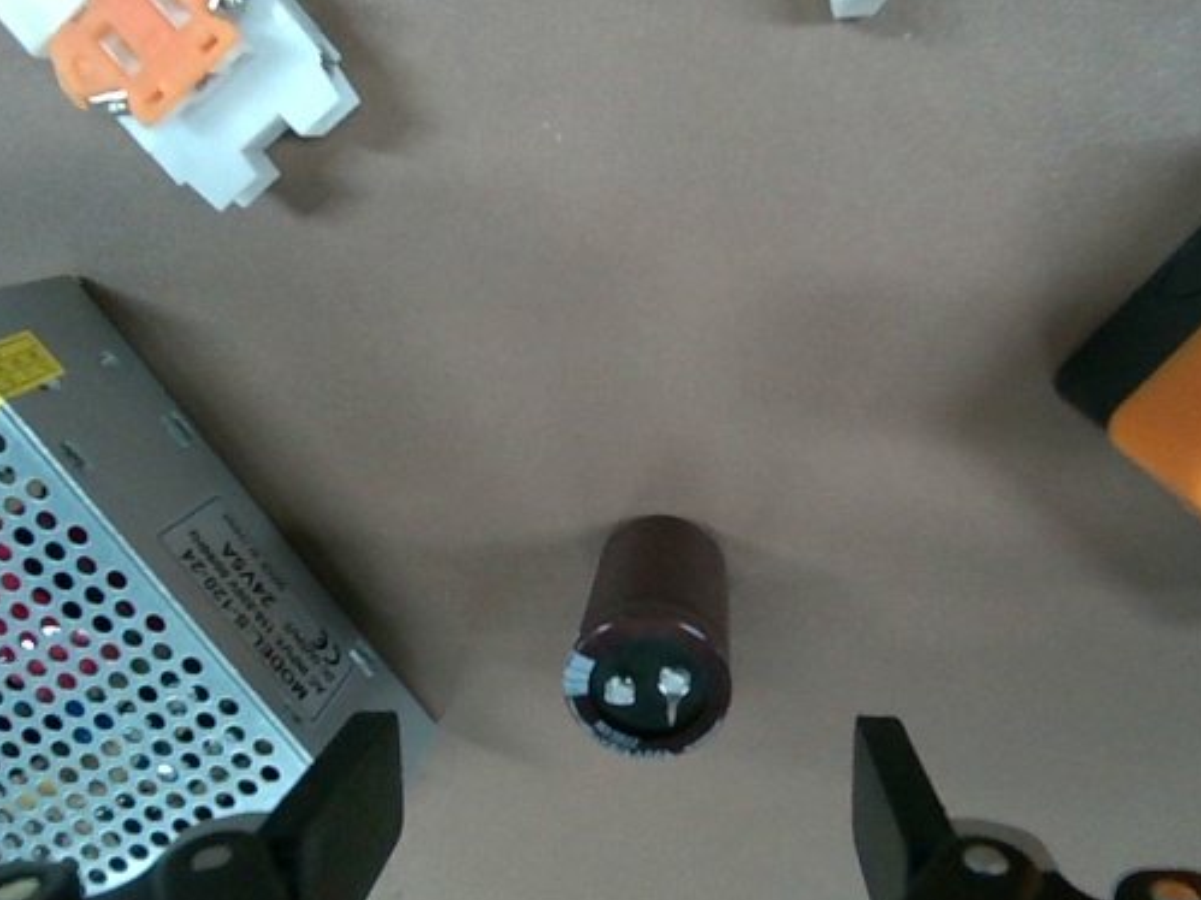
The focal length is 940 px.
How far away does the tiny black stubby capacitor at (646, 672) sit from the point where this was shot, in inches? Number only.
6.3
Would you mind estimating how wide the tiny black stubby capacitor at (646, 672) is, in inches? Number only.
1.0
